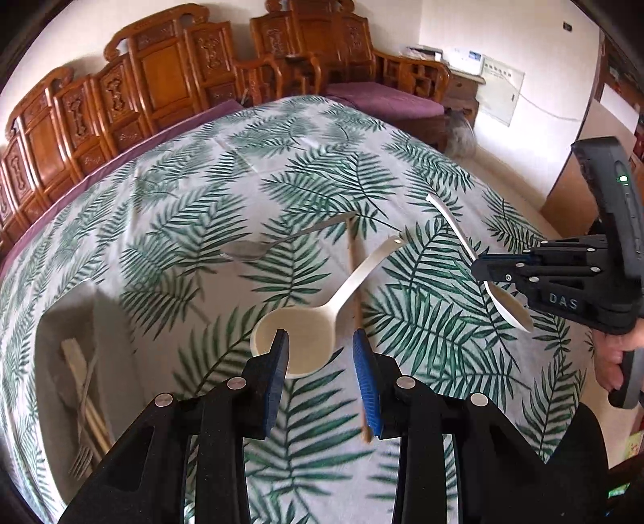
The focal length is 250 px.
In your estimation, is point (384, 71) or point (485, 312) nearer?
point (485, 312)

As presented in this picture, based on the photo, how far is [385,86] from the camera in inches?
39.64

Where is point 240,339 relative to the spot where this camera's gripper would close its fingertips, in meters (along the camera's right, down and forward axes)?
(-0.065, 0.017, 0.055)

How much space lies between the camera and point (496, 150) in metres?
1.20

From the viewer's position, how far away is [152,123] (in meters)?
0.77

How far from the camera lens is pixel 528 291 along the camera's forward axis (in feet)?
0.38

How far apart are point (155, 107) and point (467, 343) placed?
51.57 inches

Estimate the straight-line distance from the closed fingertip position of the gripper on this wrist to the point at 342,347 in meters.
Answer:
0.06

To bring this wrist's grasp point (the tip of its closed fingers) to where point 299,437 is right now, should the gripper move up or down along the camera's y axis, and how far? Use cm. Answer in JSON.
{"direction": "down", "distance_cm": 7.7}

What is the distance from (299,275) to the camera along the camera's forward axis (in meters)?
0.22

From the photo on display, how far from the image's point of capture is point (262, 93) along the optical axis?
693 mm

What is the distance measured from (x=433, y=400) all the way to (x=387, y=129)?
48.0 centimetres

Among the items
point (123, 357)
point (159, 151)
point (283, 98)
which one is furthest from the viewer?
point (283, 98)

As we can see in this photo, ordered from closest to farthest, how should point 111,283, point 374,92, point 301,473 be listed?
point 301,473 → point 111,283 → point 374,92

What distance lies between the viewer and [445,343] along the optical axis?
0.587 feet

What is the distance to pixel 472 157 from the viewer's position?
1.36 m

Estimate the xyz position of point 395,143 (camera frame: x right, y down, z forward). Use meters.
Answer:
(0.128, -0.227, 0.373)

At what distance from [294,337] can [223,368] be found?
0.07 meters

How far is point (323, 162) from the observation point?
1.072 ft

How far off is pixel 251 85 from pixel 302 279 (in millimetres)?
932

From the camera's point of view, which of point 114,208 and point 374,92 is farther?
point 374,92

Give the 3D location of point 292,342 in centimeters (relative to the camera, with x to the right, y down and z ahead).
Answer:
(-2.0, 4.6, 16.3)

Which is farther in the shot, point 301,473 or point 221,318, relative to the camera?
point 221,318

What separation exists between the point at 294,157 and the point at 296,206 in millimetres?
118

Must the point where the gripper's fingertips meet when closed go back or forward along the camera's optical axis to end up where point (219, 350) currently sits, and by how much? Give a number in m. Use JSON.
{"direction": "forward", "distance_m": 0.049}

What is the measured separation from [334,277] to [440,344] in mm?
108

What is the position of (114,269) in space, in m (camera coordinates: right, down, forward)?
(-0.256, -0.006, 0.228)
